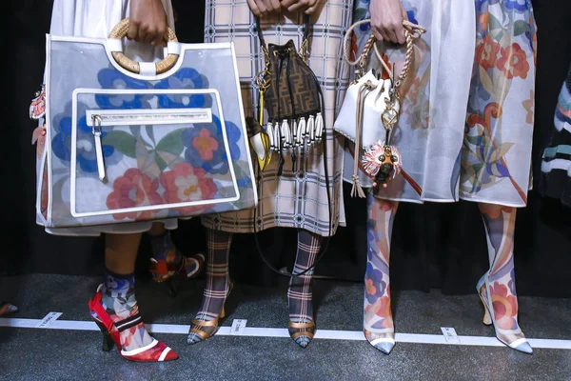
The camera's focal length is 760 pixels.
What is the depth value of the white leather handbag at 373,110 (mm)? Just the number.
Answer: 1729
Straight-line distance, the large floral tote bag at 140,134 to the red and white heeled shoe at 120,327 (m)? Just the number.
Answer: 0.480
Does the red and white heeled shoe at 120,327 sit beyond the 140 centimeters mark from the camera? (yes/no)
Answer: yes
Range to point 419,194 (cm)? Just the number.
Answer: 182.4
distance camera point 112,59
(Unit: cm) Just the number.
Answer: 157.1
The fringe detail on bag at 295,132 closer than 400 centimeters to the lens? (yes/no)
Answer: yes
